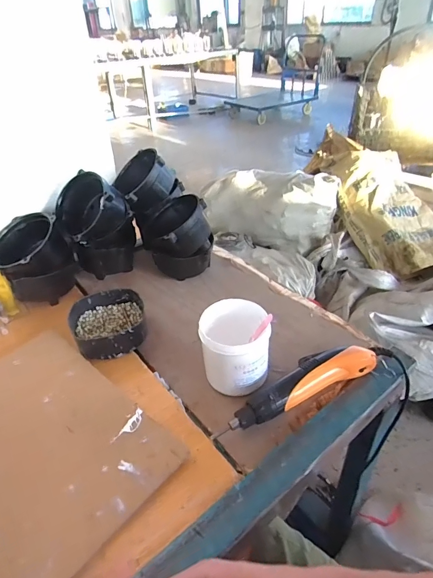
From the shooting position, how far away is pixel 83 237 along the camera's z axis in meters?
0.664

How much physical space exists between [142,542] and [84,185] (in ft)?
1.980

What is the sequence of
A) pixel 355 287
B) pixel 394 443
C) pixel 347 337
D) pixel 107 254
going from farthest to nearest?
pixel 355 287 → pixel 394 443 → pixel 107 254 → pixel 347 337

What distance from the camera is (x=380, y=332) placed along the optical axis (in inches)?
51.48

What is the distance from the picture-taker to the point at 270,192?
1.829 meters

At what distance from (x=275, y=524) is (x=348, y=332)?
31.5 cm

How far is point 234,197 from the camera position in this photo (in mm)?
1851

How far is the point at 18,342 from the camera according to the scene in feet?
2.047

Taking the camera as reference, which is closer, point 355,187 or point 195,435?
point 195,435

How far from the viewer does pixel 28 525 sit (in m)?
0.389

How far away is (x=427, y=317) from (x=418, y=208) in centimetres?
70.9

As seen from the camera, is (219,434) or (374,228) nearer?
(219,434)

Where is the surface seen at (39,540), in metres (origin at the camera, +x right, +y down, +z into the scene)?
(-0.181, 0.258, 0.376)

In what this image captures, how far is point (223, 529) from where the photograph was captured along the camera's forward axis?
0.386 metres

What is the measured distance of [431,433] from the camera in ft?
4.401

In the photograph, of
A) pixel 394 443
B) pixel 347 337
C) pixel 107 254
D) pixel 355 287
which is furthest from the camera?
pixel 355 287

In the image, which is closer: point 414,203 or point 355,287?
point 355,287

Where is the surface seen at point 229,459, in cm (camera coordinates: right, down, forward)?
(1.6, 21.3, 45.9)

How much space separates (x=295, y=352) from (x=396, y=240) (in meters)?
1.200

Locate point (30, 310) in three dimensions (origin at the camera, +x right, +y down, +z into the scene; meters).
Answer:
(-0.353, 0.041, 0.697)

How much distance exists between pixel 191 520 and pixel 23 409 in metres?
0.272

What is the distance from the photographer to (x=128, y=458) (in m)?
0.440

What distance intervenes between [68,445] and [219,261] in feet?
1.541
